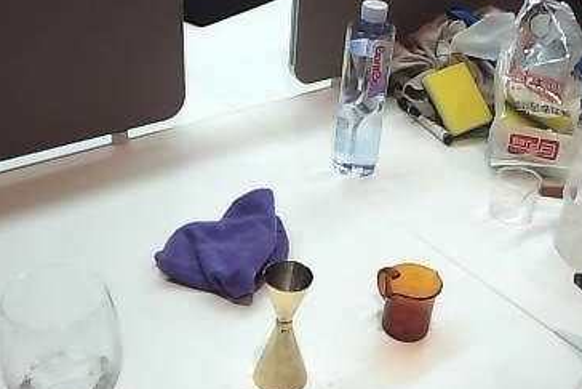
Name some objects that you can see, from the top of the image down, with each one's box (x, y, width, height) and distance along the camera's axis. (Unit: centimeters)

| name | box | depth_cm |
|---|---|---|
| clear plastic water bottle | [333, 0, 62, 176] | 90.3 |
| yellow sponge | [422, 62, 70, 74] | 111.7 |
| small clear glass | [489, 166, 53, 60] | 95.4 |
| purple cloth | [155, 189, 134, 112] | 78.6 |
| amber glass cup | [377, 263, 66, 80] | 74.5 |

